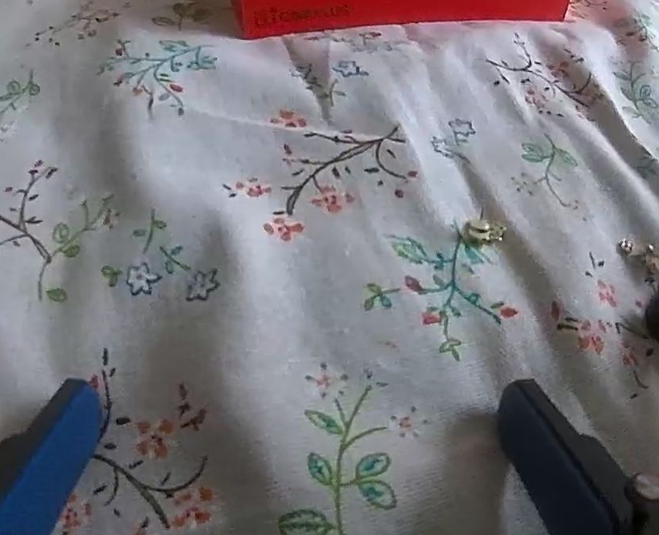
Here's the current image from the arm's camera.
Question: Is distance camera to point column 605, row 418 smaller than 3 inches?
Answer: No.

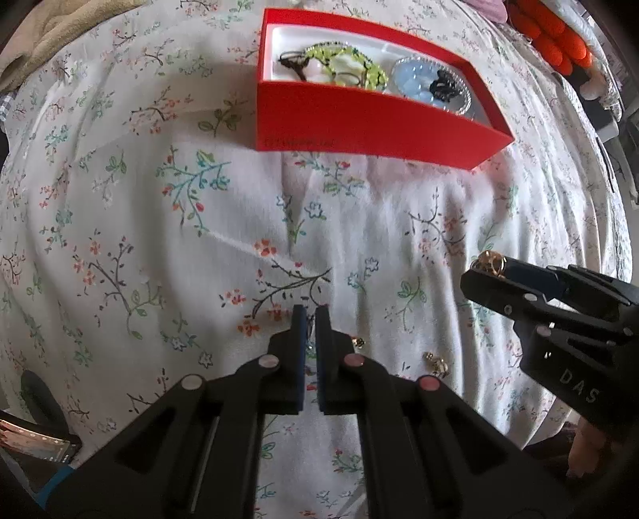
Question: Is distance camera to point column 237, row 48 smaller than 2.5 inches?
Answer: No.

